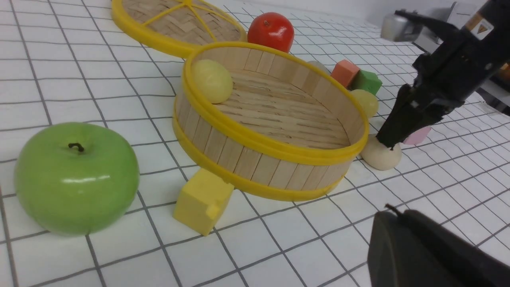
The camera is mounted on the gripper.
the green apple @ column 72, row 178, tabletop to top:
7 centimeters
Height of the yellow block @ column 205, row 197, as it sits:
3 centimeters
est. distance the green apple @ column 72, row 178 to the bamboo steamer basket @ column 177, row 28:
37 centimeters
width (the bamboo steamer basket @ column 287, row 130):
18 centimeters
